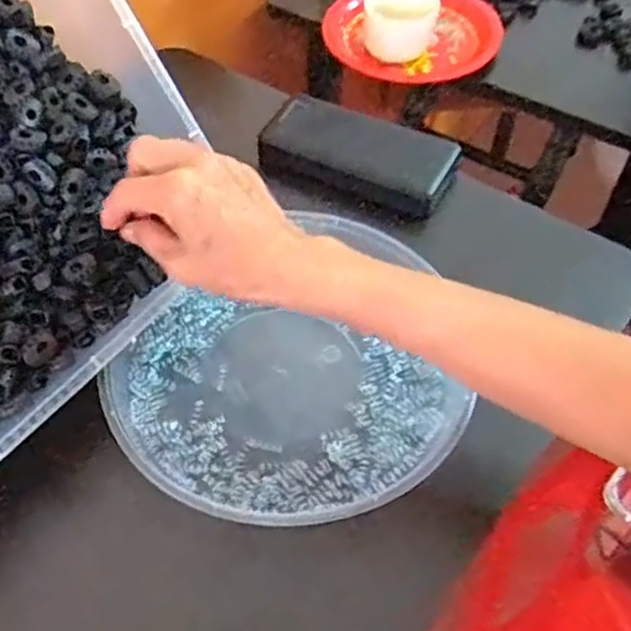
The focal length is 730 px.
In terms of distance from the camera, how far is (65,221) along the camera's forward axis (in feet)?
1.459

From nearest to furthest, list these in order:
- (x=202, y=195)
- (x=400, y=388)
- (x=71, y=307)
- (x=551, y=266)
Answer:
(x=202, y=195) < (x=71, y=307) < (x=400, y=388) < (x=551, y=266)

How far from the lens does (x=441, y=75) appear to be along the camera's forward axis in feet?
2.340

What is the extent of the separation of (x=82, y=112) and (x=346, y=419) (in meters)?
0.258

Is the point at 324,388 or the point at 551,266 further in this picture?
the point at 551,266

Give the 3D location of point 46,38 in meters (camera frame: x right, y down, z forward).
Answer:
(-0.175, -0.180, 0.460)

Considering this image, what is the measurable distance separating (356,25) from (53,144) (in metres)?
0.398

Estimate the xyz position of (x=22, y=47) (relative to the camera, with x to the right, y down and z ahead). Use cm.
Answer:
(-18.9, -17.3, 45.5)

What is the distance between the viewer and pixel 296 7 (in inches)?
32.40

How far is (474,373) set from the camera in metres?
0.400

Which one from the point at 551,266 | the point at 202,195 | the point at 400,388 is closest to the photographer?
the point at 202,195

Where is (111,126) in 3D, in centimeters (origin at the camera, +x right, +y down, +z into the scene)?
(-13.0, -12.1, 45.8)

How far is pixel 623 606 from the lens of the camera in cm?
70.2

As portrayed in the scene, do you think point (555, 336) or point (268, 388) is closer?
point (555, 336)

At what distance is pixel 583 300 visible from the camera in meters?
0.588

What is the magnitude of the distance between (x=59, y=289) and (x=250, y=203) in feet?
0.447

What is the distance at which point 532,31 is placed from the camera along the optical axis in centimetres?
75.9

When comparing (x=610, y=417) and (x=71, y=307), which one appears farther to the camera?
(x=71, y=307)

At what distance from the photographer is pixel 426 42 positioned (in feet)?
2.377

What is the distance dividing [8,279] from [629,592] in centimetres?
59.5

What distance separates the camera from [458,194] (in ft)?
2.037

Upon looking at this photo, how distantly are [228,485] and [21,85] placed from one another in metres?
0.285

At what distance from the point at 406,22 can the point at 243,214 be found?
0.407 m
